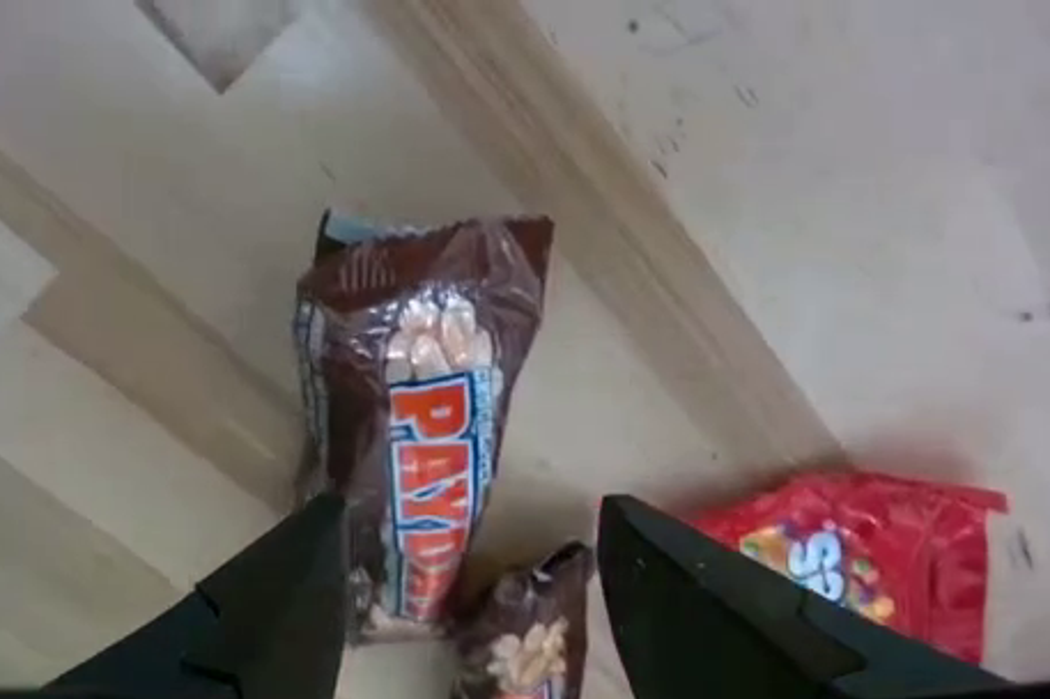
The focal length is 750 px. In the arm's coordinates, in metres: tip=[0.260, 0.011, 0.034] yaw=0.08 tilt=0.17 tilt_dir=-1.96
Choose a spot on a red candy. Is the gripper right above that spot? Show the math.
Red candy: pixel (853, 552)
Going straight down, the gripper lands at: (495, 467)
Gap right in the image: about 0.077 m
Gap up in the image: about -0.032 m
Image right, in the arm's axes = (cos(yaw), sin(yaw)) = (cos(0.08), sin(0.08)) = (0.997, 0.080)
Image up, in the arm's axes = (-sin(yaw), cos(yaw)) = (-0.080, 0.997)
Move = gap right * image right + gap up * image up = 0.077 * (0.997, 0.080) + (-0.032) * (-0.080, 0.997) = (0.079, -0.026) m
Goal = tip + move = (0.260, 0.011) + (0.079, -0.026) = (0.339, -0.015) m
Length of the move = sqrt(0.079^2 + (-0.026)^2) = 0.083 m
Lined up (within 0.02 m)? 0.083 >= 0.02, so no
